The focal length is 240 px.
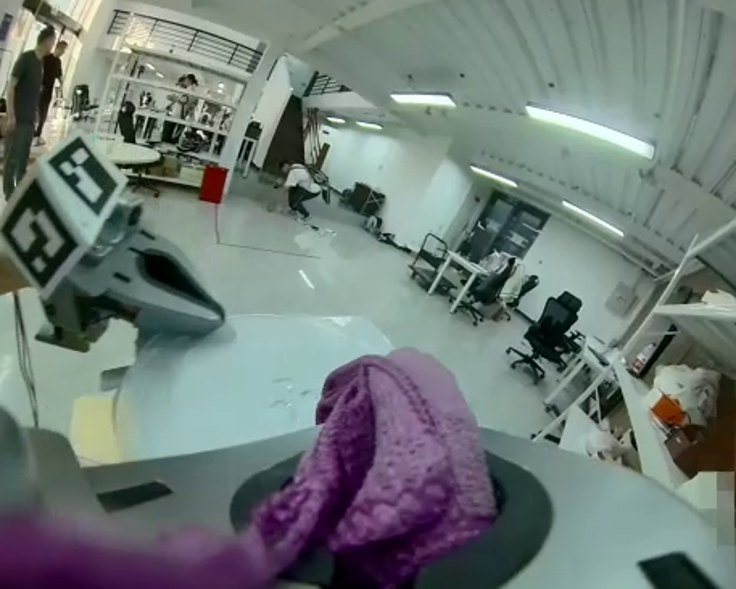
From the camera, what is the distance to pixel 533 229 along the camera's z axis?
478.0 centimetres

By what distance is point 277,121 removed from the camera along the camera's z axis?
16.161 ft

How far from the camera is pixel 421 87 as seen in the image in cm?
307.2

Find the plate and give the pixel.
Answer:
[221,367]

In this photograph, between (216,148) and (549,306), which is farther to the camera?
(216,148)

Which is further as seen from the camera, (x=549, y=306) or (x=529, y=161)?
(x=529, y=161)

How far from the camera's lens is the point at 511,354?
3081 millimetres

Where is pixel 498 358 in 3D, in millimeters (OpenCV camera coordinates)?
(1703, 844, 2853)

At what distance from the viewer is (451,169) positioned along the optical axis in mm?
4863

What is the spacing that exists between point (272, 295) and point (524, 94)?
3.423 meters

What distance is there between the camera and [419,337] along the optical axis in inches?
102.48

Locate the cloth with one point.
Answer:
[392,464]

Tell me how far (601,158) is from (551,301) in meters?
2.027

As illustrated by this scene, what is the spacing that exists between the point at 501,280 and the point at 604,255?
312.6 centimetres

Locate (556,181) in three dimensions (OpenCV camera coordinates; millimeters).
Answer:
(3523, -2209, 3571)

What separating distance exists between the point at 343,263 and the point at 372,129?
170.00 inches

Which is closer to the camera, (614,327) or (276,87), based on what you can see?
(614,327)

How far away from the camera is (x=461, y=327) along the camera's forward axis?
326.5 centimetres

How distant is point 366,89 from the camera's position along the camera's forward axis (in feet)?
12.499
